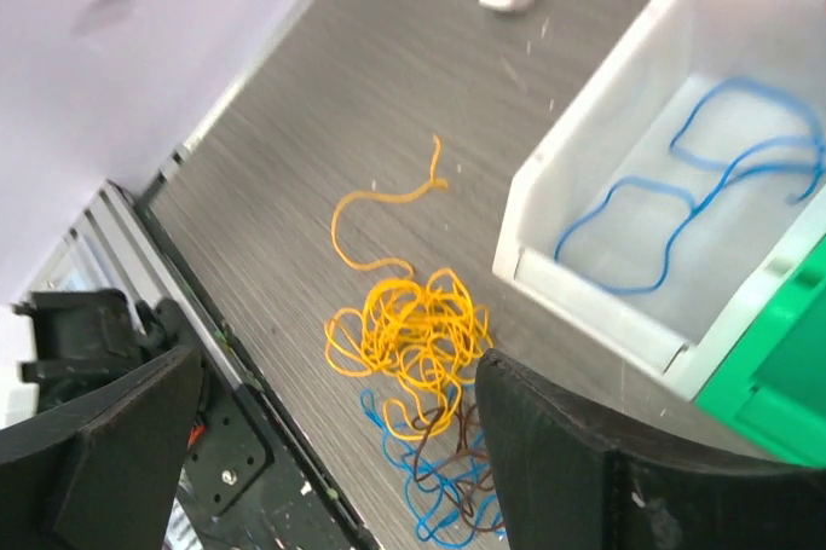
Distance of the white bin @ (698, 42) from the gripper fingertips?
About 29.0 centimetres
